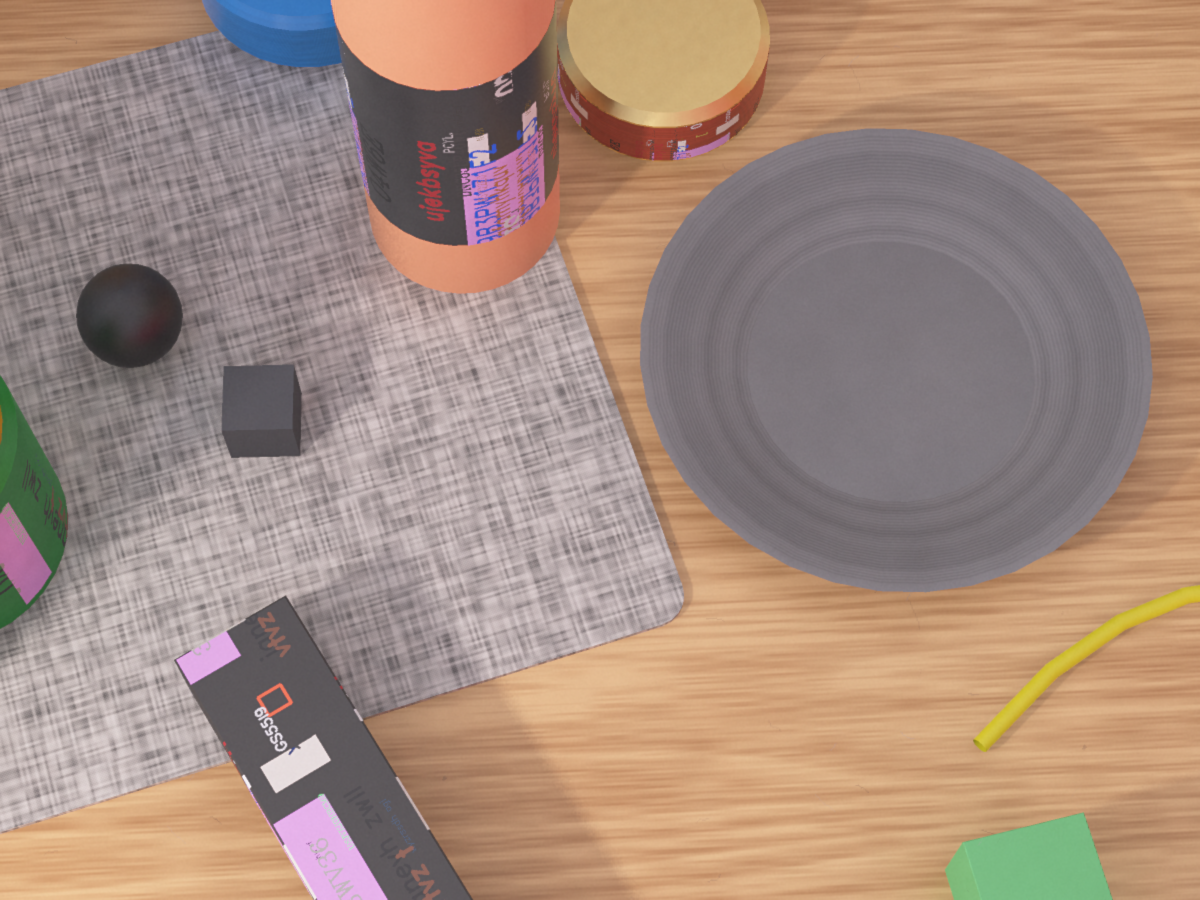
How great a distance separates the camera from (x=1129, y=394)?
87.7 centimetres

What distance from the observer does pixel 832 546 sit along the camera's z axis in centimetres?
85.6

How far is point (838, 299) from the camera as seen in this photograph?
90.8cm

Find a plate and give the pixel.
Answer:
(896, 360)

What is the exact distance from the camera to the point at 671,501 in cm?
87.9

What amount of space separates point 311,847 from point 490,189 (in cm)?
24.2

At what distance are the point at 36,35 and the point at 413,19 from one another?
0.284m

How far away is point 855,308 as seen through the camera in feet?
2.975

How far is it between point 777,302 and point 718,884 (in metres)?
0.230

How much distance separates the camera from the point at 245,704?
80.7cm

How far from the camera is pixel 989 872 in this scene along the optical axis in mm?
781

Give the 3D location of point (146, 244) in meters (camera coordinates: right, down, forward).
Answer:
(-0.179, -0.081, 0.917)

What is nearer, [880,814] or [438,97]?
[438,97]

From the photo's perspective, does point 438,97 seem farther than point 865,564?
No

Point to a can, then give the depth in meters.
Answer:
(662,72), 0.912 meters

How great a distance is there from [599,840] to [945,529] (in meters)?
0.173

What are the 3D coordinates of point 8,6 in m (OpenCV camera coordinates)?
(-0.246, -0.184, 0.963)

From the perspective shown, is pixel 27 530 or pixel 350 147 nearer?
pixel 27 530

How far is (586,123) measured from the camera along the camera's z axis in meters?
0.929
